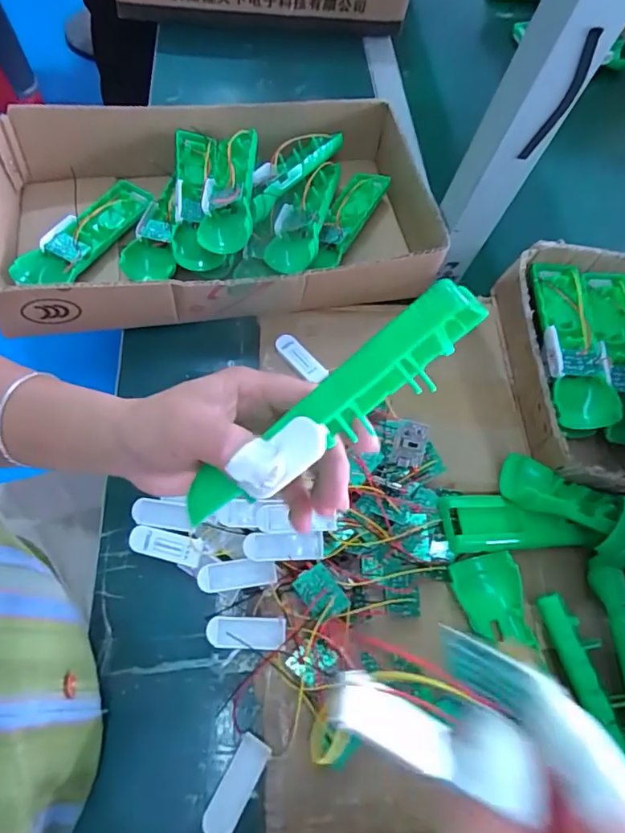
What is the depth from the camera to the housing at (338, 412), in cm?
22.9
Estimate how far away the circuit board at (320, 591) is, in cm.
36.0
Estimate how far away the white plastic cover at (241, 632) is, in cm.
36.6
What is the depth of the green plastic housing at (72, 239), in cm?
50.1
